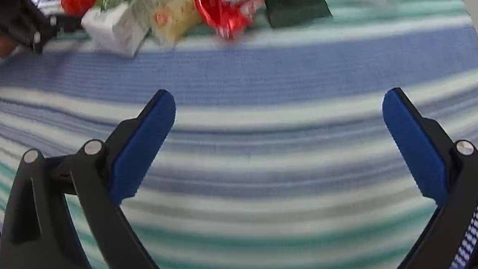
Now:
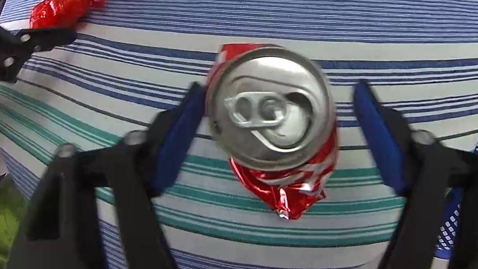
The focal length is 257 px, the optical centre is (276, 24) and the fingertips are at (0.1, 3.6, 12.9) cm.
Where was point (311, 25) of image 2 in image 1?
[284, 85]
